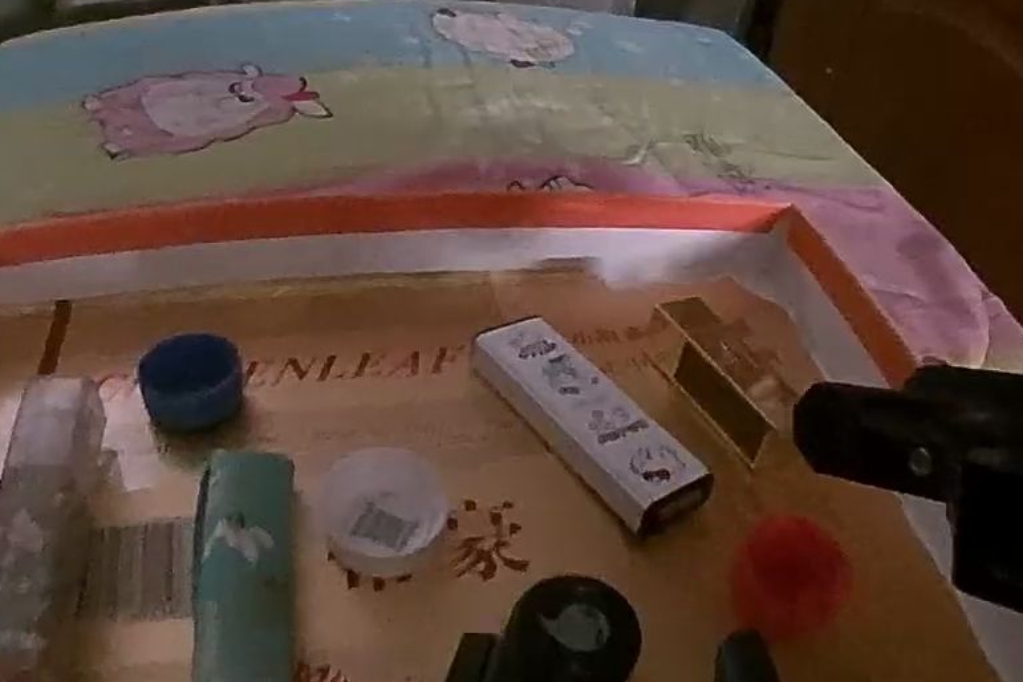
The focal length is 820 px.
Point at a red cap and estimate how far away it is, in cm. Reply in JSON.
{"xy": [791, 575], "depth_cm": 19.6}
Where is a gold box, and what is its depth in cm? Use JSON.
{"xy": [725, 382], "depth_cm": 23.3}
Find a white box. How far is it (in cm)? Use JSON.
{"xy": [592, 425], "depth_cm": 21.2}
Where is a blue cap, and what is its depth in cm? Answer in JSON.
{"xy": [191, 382], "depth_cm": 19.8}
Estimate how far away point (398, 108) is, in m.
0.36
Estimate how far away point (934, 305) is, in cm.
33.3
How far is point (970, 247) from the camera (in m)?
0.72
